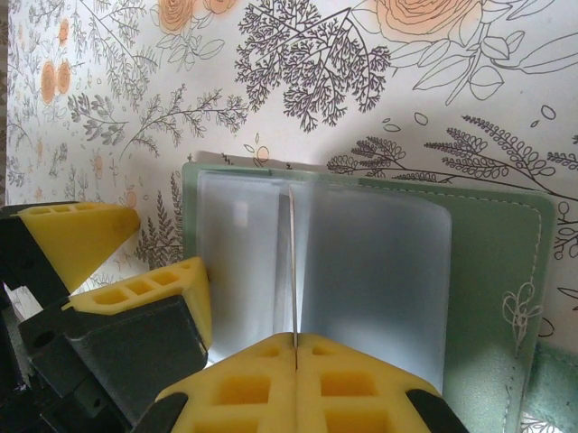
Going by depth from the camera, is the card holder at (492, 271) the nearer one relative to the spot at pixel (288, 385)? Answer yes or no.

No.

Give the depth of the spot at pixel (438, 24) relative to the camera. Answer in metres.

The camera is 0.112 m from the spot at pixel (438, 24).

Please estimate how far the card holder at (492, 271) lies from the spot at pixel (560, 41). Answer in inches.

Roughly 2.5 in in a straight line.

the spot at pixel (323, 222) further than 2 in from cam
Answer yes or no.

Yes.

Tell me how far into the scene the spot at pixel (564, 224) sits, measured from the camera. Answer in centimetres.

Its depth is about 9.3 cm.

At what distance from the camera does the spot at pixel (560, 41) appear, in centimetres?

About 9.3 cm.

